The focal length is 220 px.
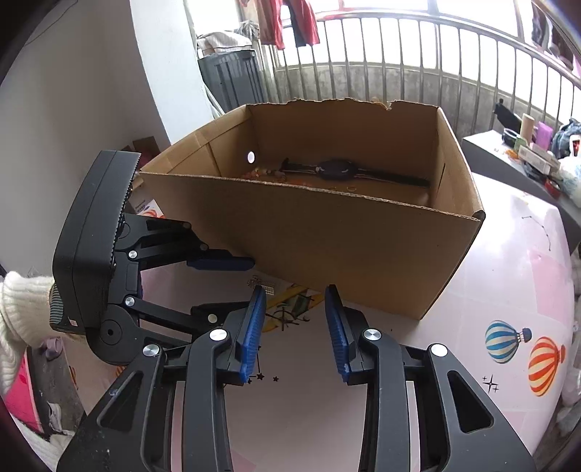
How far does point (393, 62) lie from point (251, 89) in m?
1.049

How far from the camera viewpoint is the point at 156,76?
622 millimetres

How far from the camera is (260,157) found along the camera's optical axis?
0.386m

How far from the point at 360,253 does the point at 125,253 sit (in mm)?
163

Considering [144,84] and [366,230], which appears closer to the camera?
[366,230]

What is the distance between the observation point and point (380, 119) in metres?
0.248

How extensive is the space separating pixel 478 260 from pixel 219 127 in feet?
1.217

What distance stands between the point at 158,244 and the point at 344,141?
27.1 cm

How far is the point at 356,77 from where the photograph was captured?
4.518 ft

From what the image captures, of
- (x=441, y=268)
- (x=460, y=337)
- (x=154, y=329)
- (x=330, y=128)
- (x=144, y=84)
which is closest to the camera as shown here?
(x=441, y=268)

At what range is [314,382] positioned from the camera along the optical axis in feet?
0.451

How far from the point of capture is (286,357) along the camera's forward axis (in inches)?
6.09

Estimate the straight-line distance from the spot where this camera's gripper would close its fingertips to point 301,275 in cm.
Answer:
5.3

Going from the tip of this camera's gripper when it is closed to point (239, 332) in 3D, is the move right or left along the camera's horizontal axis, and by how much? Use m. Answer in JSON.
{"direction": "left", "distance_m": 0.023}

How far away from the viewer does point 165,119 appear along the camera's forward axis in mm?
765

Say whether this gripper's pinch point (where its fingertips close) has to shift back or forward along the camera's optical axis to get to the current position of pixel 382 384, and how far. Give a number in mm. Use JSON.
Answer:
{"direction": "back", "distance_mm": 76}

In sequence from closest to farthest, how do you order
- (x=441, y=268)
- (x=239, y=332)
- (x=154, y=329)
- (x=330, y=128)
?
(x=239, y=332) < (x=441, y=268) < (x=154, y=329) < (x=330, y=128)

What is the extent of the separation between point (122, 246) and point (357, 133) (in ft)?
0.989

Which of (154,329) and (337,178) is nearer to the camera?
(154,329)

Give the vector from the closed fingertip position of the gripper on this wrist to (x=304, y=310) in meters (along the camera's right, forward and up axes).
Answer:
(0.006, 0.051, -0.023)

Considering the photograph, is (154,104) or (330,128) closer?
(330,128)

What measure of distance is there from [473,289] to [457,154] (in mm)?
125

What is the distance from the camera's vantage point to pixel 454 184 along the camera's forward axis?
0.406 ft

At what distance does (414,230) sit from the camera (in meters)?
0.096

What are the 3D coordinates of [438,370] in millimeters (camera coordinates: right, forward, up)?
(48, 54, -44)

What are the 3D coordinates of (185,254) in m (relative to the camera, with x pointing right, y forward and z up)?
(-0.091, 0.168, -0.013)

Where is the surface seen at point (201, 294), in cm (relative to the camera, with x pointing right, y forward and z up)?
(-9.5, 20.7, -5.6)
